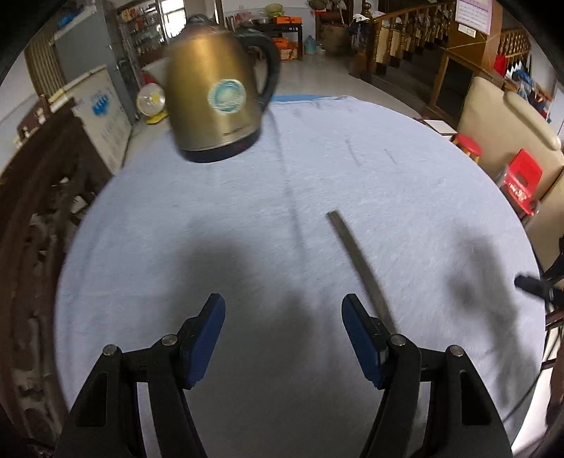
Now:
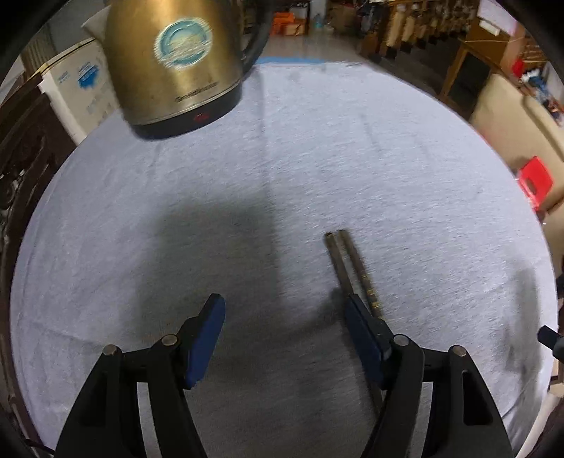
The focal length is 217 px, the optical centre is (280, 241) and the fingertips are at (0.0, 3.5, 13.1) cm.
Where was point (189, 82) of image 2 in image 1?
[231, 124]
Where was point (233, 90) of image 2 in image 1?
[258, 128]
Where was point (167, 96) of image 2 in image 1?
[215, 132]
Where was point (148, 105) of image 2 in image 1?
[200, 137]
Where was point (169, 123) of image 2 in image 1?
[216, 150]
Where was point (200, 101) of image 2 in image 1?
[238, 137]
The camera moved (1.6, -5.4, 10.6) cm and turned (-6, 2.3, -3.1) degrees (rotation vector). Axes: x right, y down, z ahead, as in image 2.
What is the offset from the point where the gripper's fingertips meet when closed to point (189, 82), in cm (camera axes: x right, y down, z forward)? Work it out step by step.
Match in image 1: (231, 124)
Lens distortion: too large to triangulate
Depth by eye ≈ 17.0 cm
Right of the camera ≈ -9.7 cm
Down from the camera ≈ -17.0 cm
Offset = (right, down, depth) - fingertips = (-9.7, -17.0, 17.0) - (0.0, 3.5, 13.1) = (-9.7, -20.5, 3.9) cm
Between the fingers? no
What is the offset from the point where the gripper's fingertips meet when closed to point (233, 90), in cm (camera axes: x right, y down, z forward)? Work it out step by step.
Match in image 1: (258, 128)
Lens distortion: too large to triangulate
Depth by eye ≈ 21.0 cm
Right of the camera ≈ -5.7 cm
Down from the camera ≈ -18.2 cm
Offset = (right, down, depth) - fingertips = (-5.7, -18.2, 21.0) - (0.0, 3.5, 13.1) = (-5.7, -21.7, 7.9) cm
Between the fingers? no
